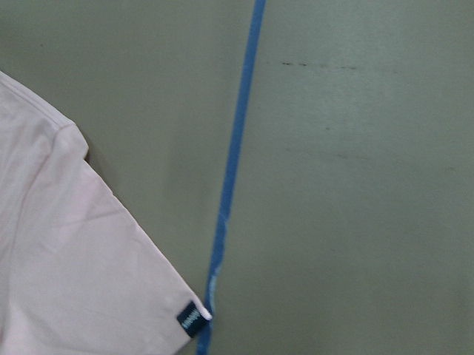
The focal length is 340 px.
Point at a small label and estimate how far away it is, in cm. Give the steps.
Position in the image: (189, 318)
Edge pixels: (183, 311), (201, 329)
Size in the image = √((201 − 183)² + (329 − 311)²) = 25 px
Actual size ≈ 2.0 cm
Depth = focal length × actual size / size in the image = 340 × 2.0 / 25 = 27.2 cm
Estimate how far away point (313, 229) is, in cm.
27.6
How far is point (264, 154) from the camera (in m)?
0.295
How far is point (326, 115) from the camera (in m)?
0.296
